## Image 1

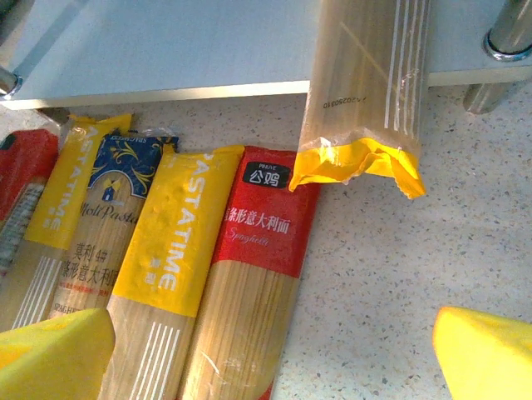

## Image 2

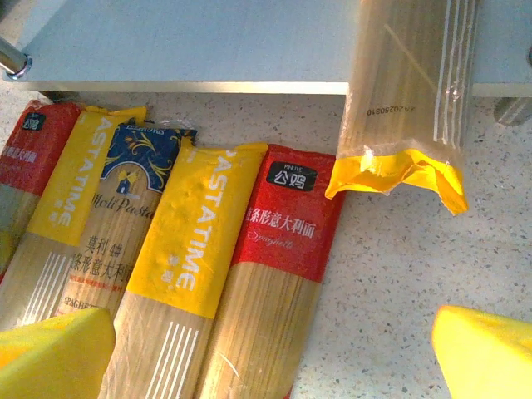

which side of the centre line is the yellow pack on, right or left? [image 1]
left
